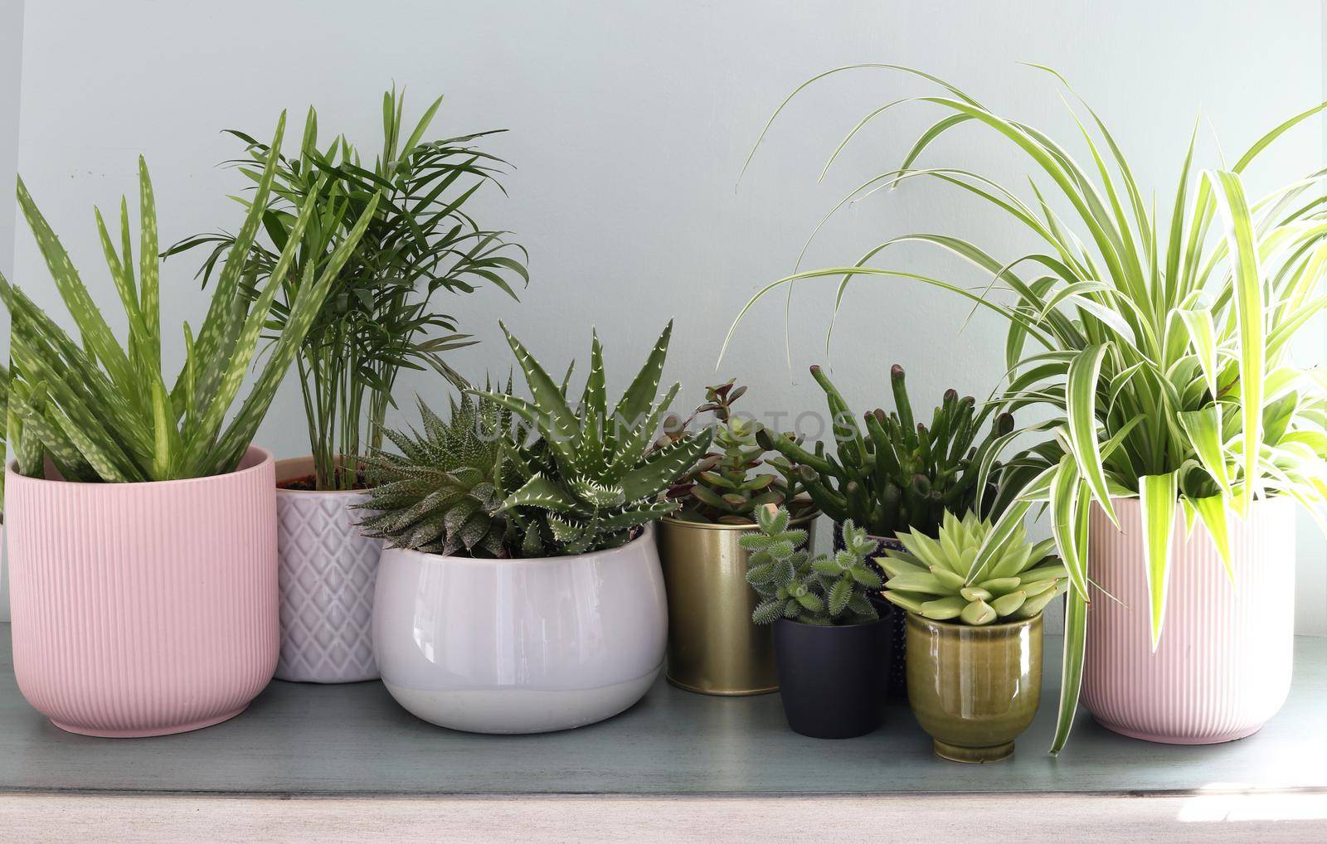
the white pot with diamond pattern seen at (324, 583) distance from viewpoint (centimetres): 103.3
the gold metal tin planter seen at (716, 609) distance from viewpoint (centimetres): 102.2
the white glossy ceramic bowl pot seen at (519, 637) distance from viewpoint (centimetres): 93.2
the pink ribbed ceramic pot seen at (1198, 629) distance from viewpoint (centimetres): 91.4
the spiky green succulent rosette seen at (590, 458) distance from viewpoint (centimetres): 94.2
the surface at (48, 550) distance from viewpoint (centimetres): 92.2
